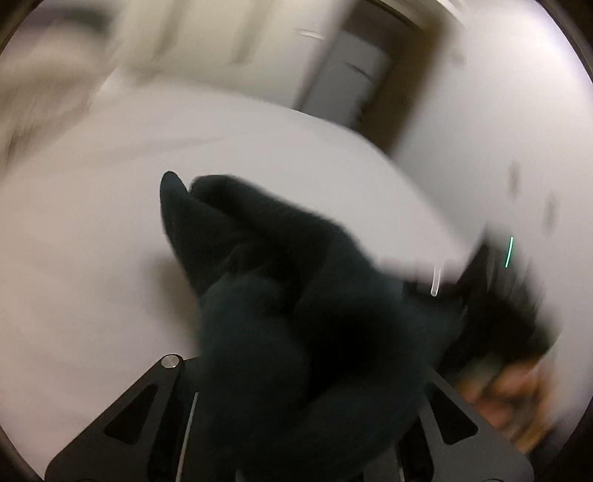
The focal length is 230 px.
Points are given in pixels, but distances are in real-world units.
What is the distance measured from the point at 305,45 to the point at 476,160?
210.3 centimetres

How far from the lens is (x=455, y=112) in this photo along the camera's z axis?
51.53 inches

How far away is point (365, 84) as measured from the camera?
292.3 centimetres

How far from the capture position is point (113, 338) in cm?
13.1

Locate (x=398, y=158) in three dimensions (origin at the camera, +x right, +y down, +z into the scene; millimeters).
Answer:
(1064, -794, 1980)

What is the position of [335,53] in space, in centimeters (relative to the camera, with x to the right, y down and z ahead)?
(67.2, -279.5, 255.4)

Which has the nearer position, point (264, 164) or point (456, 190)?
point (264, 164)

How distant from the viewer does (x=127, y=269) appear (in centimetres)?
18.2

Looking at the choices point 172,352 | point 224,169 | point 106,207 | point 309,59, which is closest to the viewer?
point 172,352

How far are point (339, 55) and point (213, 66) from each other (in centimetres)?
215.9

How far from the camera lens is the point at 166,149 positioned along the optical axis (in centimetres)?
38.0

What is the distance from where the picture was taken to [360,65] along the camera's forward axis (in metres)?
2.71

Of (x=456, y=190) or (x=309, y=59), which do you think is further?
(x=309, y=59)

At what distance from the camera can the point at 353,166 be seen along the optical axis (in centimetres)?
64.5

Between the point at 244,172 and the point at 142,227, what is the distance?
0.722 feet

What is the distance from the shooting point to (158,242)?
0.22m

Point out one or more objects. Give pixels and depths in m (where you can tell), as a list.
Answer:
- smooth white sheet (93,260)
- dark green garment (297,315)
- white bed (111,223): 0.212 m

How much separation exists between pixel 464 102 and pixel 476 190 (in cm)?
79.3
